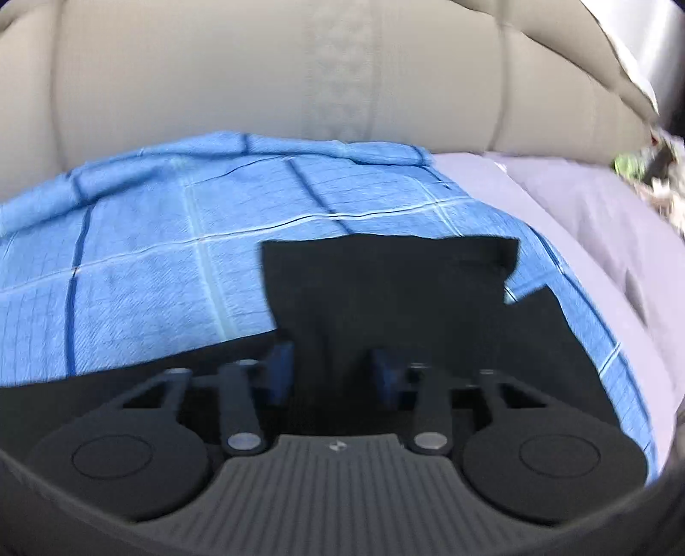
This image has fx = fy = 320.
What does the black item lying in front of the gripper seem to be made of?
Soft fabric
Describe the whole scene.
A black piece of clothing lies spread out on a blue sheet with darker and lighter lines, on what looks like a bed. A padded beige panel runs along the back, and pale lavender fabric shows on the right. Dark gripper parts fill the bottom of the view.
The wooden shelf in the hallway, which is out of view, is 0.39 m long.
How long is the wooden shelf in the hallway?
The wooden shelf in the hallway is 0.39 m long.
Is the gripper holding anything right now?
The gripper does not appear to be holding anything, though black cloth lies just in front of it.
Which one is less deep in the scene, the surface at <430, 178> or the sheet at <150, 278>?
the sheet at <150, 278>
